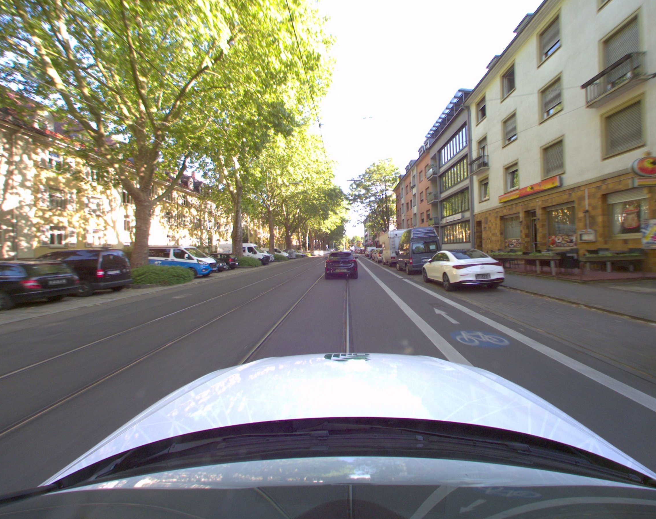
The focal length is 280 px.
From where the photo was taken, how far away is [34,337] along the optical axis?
5865mm

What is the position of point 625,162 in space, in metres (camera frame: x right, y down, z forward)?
(11.49, -3.67, 10.00)

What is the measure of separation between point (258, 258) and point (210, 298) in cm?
2109

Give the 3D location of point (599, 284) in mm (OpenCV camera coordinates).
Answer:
(8359, 767, 8171)

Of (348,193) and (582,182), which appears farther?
(348,193)

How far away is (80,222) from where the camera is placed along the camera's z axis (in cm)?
2485

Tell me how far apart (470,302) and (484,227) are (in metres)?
15.9

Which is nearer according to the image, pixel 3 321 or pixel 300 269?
pixel 3 321

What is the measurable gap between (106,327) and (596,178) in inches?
692

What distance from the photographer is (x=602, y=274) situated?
9381mm

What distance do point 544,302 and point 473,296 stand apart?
1752mm

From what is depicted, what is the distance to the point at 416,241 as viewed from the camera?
15721 mm

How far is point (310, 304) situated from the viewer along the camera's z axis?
25.6ft

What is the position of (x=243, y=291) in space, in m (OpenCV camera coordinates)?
(-3.26, 1.21, 11.15)

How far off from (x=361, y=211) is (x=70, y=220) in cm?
4986

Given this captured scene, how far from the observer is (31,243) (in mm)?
20908

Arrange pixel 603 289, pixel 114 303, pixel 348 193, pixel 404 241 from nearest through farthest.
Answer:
pixel 603 289 → pixel 114 303 → pixel 404 241 → pixel 348 193

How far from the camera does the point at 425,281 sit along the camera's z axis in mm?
12661

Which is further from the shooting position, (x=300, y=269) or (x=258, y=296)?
(x=300, y=269)

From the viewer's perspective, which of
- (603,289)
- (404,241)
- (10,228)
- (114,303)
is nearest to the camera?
(603,289)

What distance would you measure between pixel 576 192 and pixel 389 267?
40.4ft

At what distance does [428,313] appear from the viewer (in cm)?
648

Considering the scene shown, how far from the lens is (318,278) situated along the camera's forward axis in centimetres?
1485
